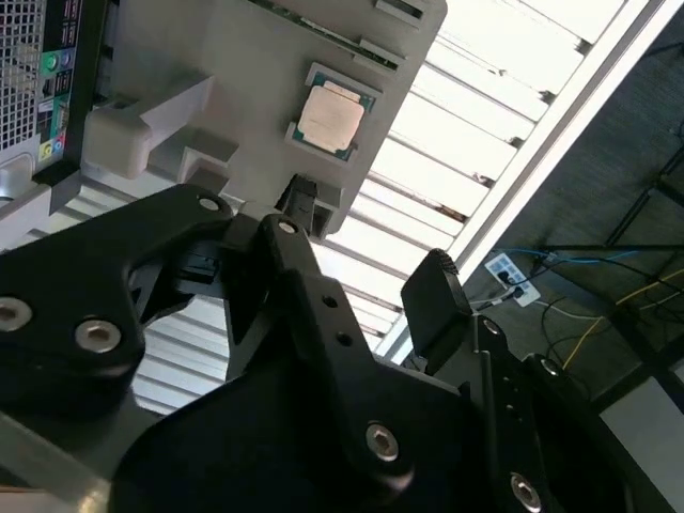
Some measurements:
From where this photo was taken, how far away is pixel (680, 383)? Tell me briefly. About 1109 millimeters.
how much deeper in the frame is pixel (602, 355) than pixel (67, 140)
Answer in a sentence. My estimate is 1200 millimeters.
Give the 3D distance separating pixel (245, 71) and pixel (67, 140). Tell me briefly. About 158 millimeters apart.
